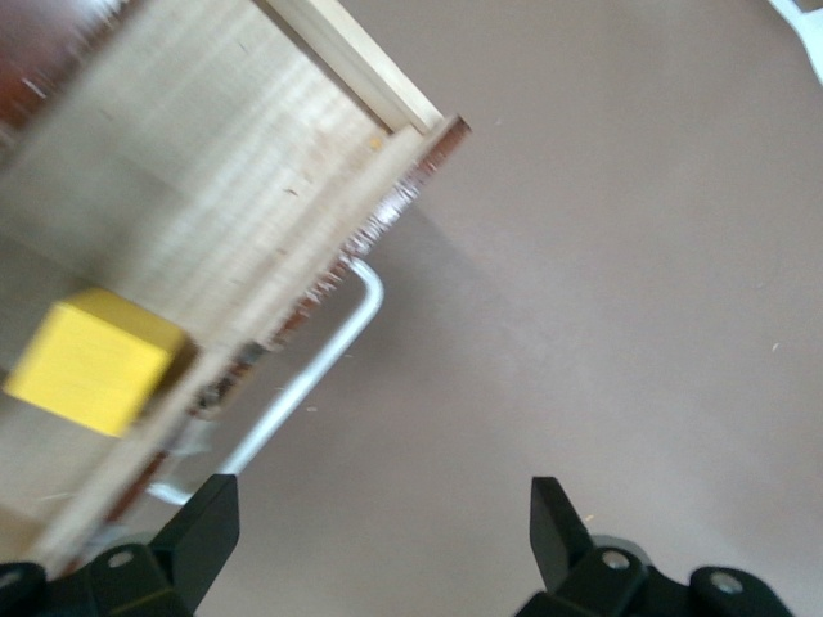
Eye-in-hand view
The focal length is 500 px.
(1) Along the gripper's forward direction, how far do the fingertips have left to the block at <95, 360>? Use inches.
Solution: About 2.5 in along the axis.
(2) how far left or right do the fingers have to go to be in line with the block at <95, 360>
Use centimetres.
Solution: Roughly 13.5 cm to the left for the block at <95, 360>.
